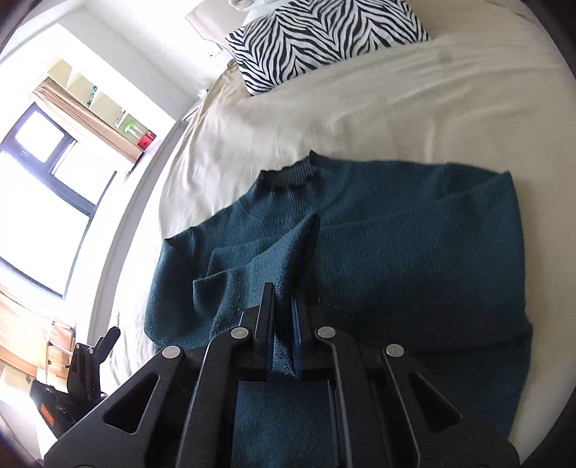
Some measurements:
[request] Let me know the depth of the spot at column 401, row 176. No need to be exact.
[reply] about 200 mm
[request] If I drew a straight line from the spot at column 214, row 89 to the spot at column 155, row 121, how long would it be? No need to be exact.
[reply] about 995 mm
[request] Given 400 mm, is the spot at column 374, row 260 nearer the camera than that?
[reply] yes
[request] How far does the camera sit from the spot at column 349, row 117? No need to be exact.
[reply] about 292 mm
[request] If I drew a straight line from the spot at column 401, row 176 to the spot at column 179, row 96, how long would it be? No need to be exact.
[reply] about 2150 mm
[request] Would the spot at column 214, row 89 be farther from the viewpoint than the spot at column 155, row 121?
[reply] no
